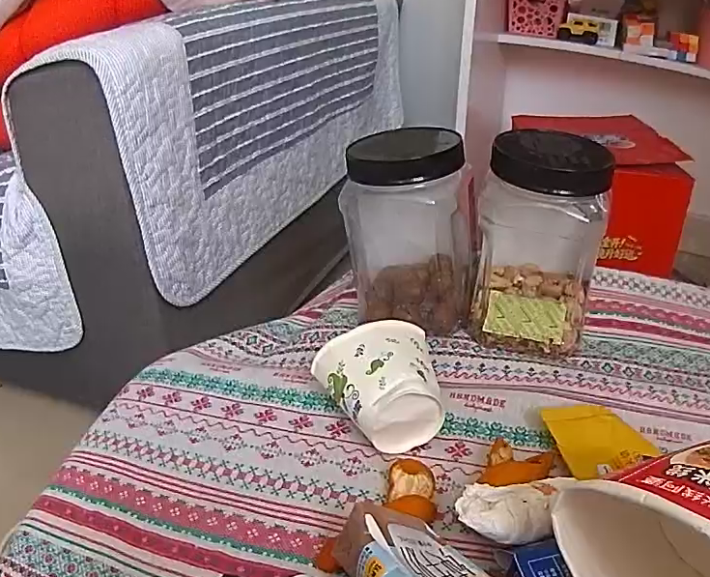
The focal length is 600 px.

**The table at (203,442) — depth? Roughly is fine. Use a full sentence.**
Judging by eye, the table at (203,442) is 41 cm from the camera.

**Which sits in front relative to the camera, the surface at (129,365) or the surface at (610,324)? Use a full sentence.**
Comparing how far the surface at (129,365) and the surface at (610,324) are from the camera, the nearer is the surface at (610,324).

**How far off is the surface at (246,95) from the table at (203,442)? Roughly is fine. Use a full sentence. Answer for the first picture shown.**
The table at (203,442) and the surface at (246,95) sit about 46 cm from each other.

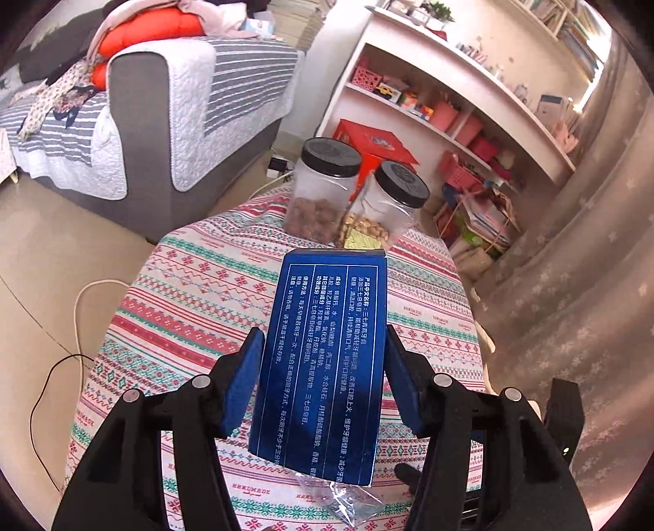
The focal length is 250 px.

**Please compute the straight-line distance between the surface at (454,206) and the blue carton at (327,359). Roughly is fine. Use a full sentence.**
distance from the surface at (454,206) to the blue carton at (327,359) is roughly 117 cm

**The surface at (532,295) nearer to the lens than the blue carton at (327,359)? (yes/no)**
No

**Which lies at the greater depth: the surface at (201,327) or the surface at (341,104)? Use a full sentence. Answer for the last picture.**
Looking at the surface at (201,327) and the surface at (341,104), the one further back is the surface at (341,104).

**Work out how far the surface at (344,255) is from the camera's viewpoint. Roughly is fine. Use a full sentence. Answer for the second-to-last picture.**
The image puts the surface at (344,255) at a depth of 114 cm.

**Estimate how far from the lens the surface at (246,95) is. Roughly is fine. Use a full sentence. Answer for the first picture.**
The distance from the camera to the surface at (246,95) is 72 cm.

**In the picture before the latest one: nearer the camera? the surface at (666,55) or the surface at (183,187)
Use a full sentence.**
Between the surface at (666,55) and the surface at (183,187), the one closer to the camera is the surface at (183,187).

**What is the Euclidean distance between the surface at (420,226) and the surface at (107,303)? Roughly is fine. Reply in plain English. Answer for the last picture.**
Straight-line distance, the surface at (420,226) to the surface at (107,303): 128 cm.

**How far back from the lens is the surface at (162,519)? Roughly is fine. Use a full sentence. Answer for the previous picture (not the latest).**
The camera sees the surface at (162,519) at a depth of 35 cm.

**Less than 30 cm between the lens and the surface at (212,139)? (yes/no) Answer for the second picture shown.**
No

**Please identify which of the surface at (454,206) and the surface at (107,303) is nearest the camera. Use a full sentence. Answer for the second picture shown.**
Comparing the surface at (454,206) with the surface at (107,303), the nearer to the camera is the surface at (107,303).

